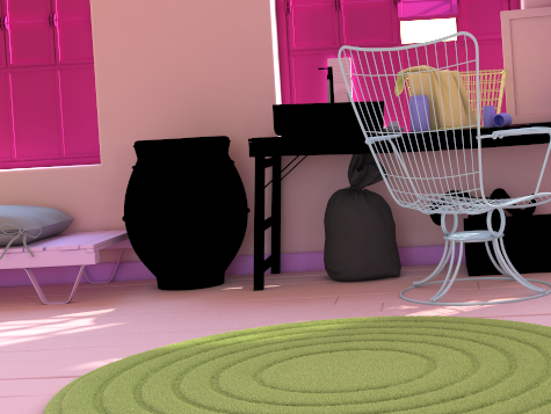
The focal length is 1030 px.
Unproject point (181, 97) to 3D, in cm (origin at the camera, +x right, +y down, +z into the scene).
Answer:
(-56, -66, 626)

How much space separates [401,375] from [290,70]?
3.39 metres

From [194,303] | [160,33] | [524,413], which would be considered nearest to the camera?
[524,413]

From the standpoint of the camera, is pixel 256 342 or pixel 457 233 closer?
pixel 256 342

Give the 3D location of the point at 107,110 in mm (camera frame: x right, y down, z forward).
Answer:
(-1008, -585, 6332)

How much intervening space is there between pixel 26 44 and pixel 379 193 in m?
2.41

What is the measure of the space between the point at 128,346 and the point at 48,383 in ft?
1.91

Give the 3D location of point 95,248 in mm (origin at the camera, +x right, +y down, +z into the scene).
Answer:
(-943, 217, 5597)

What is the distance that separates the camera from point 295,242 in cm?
623

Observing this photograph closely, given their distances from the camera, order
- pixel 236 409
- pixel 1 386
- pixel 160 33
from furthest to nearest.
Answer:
pixel 160 33 → pixel 1 386 → pixel 236 409

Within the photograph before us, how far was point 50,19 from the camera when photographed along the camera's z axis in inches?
258

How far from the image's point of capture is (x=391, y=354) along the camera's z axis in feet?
11.7

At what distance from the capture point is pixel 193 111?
6256 mm

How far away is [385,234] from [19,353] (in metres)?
2.11

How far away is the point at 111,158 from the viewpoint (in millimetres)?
6352

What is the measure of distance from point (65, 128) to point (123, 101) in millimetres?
514

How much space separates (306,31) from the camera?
633cm

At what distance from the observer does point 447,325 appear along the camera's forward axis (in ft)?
13.1

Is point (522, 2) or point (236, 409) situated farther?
point (522, 2)

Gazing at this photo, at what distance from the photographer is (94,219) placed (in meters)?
6.40

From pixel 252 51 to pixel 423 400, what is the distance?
3.59m

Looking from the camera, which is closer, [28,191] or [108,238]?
[108,238]

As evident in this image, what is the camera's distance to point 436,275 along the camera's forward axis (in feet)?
17.1
